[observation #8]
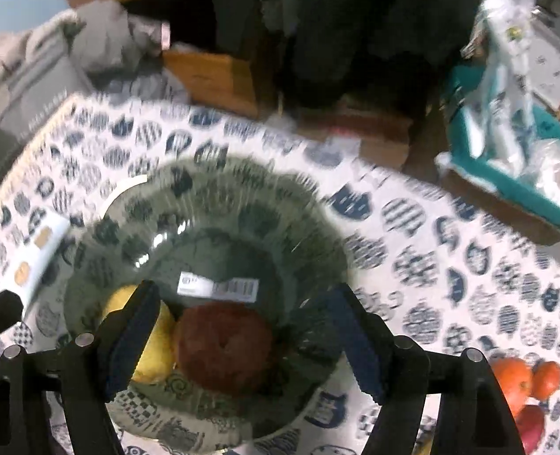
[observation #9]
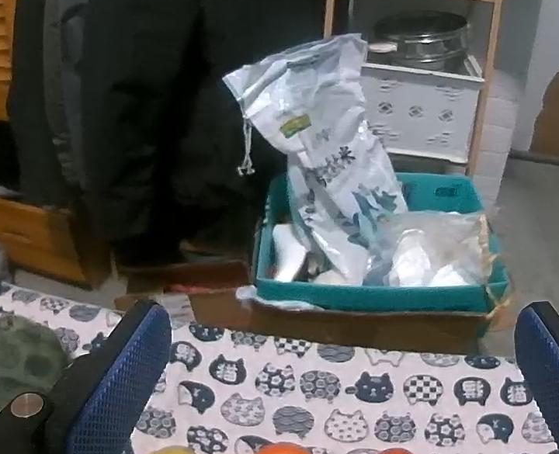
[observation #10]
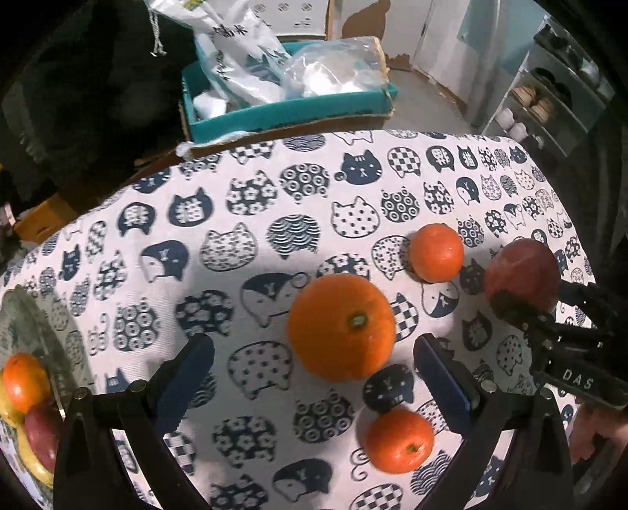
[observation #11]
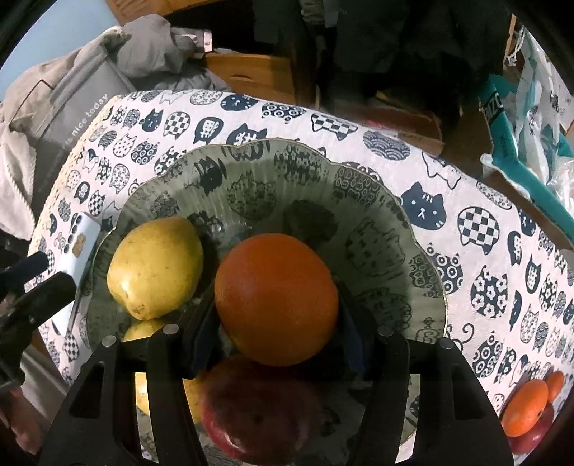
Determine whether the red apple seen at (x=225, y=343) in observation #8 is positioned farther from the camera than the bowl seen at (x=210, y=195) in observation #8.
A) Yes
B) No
B) No
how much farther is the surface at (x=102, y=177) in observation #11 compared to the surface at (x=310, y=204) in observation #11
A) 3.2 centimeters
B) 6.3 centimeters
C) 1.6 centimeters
B) 6.3 centimeters
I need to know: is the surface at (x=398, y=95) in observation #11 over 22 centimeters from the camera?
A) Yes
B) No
A) Yes
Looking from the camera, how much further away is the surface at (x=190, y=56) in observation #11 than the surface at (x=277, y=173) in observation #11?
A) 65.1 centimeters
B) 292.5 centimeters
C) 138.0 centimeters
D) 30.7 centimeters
D) 30.7 centimeters
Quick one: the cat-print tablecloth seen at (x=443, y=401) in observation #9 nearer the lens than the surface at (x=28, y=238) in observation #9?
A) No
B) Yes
B) Yes
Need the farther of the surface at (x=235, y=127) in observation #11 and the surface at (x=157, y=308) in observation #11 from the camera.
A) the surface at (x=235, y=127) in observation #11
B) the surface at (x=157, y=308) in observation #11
A) the surface at (x=235, y=127) in observation #11
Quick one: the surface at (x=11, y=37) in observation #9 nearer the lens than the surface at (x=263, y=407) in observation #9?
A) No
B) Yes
A) No
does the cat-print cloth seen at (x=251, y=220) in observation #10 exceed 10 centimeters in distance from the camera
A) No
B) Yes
B) Yes
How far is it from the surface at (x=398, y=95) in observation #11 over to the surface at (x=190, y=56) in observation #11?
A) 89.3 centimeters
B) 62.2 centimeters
B) 62.2 centimeters
